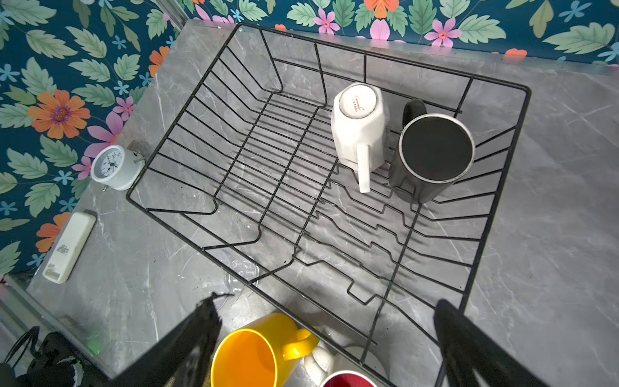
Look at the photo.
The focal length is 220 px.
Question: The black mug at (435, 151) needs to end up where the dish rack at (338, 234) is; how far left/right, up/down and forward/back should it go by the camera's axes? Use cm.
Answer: left by 9.7 cm, down by 11.1 cm and forward by 11.8 cm

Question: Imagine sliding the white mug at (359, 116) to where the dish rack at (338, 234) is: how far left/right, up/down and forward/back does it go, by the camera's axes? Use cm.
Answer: left by 1.7 cm, down by 15.1 cm and forward by 10.5 cm

